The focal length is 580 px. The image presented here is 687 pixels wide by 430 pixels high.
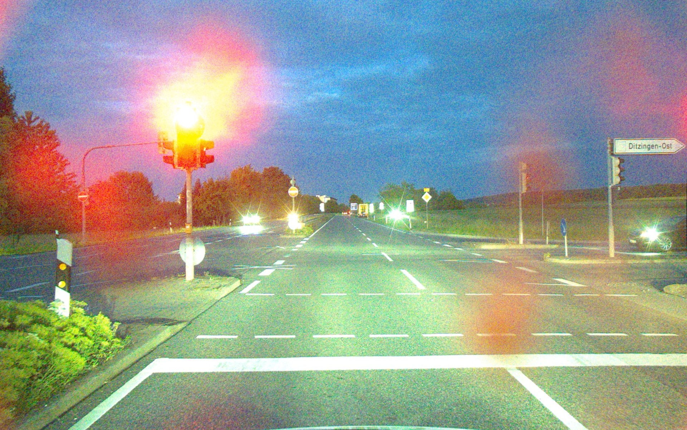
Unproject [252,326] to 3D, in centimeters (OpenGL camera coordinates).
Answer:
(-131, -149, -783)

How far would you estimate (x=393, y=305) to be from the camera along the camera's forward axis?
962cm

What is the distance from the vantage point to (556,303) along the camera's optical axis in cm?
1004

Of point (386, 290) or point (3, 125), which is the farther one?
point (3, 125)

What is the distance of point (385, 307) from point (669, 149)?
14259mm

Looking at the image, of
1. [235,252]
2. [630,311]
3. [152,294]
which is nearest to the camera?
[630,311]

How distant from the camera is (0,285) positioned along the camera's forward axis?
14008 mm

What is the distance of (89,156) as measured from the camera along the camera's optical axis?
3586cm

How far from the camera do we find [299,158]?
36.1m

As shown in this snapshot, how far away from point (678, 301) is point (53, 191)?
3703 centimetres

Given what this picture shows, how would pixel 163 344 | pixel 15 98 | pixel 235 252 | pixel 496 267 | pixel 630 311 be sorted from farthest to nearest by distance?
pixel 15 98, pixel 235 252, pixel 496 267, pixel 630 311, pixel 163 344

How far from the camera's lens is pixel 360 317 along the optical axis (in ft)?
28.1

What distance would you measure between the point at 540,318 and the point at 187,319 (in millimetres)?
5140

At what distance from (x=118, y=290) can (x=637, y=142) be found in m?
16.4

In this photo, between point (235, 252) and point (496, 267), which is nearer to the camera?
point (496, 267)

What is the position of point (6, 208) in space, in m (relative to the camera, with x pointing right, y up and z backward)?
(-19.80, 0.15, -33.35)

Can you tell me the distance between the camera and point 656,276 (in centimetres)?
1469

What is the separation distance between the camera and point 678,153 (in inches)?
753

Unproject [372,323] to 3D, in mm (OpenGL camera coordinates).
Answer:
(327, -1470, -7979)

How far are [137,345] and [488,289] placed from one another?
7.56m

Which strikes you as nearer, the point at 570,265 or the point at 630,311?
the point at 630,311

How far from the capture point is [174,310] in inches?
352

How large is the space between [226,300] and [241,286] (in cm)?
188
